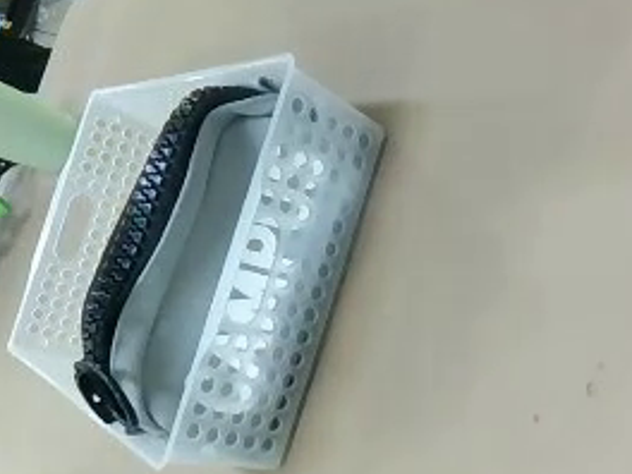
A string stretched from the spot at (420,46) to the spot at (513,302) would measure 177mm.
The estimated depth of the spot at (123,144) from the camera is 617mm.
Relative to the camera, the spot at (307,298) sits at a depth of 437mm.
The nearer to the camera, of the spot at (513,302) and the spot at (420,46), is the spot at (513,302).
